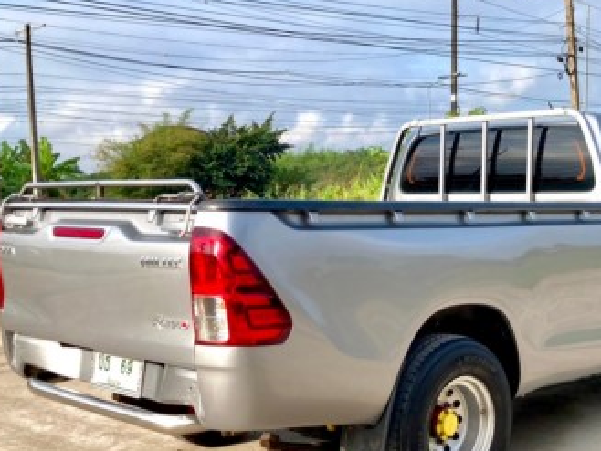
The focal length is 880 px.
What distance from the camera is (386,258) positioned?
350 centimetres

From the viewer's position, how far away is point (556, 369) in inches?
170

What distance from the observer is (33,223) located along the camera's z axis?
13.9 ft

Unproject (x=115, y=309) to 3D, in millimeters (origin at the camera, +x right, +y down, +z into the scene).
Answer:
(-741, 342, 3617)

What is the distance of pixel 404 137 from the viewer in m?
5.98

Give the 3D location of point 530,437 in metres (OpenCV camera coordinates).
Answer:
(1.34, 1.23, 4.95)

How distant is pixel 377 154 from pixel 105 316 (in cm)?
2821

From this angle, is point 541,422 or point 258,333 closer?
point 258,333

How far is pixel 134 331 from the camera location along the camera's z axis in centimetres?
353

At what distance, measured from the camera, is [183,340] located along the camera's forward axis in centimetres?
330

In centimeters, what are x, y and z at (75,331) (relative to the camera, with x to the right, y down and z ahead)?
(-97, 46, 390)

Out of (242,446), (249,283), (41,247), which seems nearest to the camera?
(249,283)

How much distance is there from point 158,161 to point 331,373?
117ft

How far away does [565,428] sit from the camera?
511 cm

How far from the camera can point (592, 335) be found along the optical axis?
4479mm

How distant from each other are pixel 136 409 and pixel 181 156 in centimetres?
3442

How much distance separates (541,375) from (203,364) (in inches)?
73.5

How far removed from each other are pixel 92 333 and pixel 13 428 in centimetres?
205

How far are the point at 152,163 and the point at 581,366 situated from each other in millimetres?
35228

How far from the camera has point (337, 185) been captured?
20.7 metres

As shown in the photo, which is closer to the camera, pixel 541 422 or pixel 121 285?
pixel 121 285

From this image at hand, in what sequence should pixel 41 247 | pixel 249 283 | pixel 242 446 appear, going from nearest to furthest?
pixel 249 283 < pixel 41 247 < pixel 242 446
